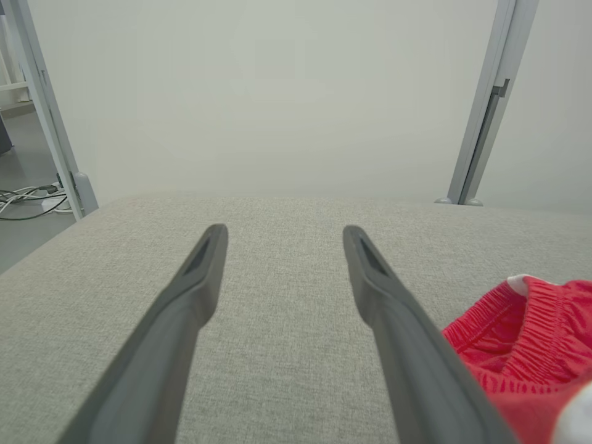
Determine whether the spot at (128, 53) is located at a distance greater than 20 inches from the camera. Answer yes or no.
Yes.
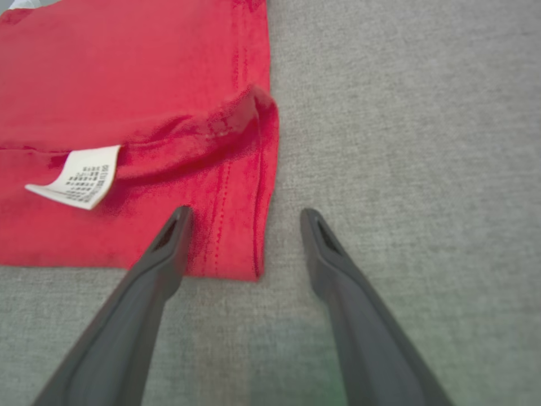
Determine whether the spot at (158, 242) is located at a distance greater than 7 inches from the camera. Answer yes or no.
No.
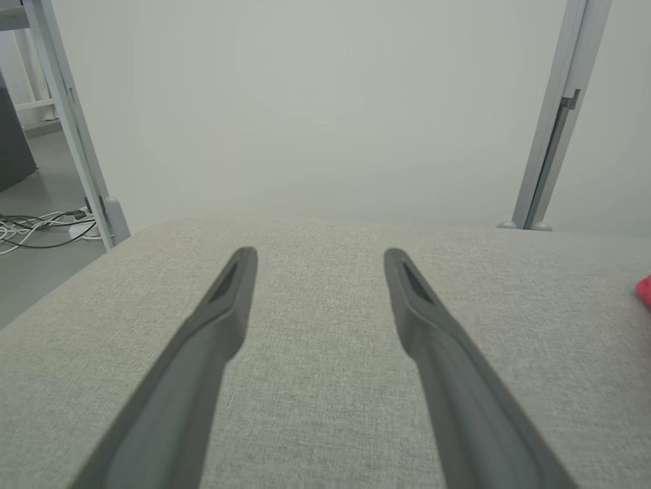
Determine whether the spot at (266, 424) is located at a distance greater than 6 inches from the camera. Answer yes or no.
Yes.
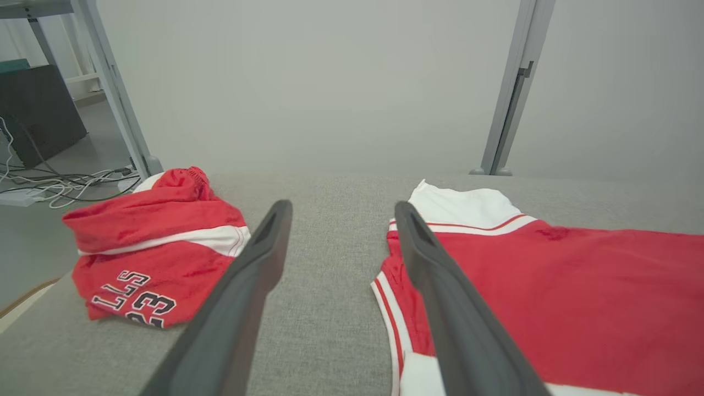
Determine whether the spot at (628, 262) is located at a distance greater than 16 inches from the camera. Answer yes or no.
No.
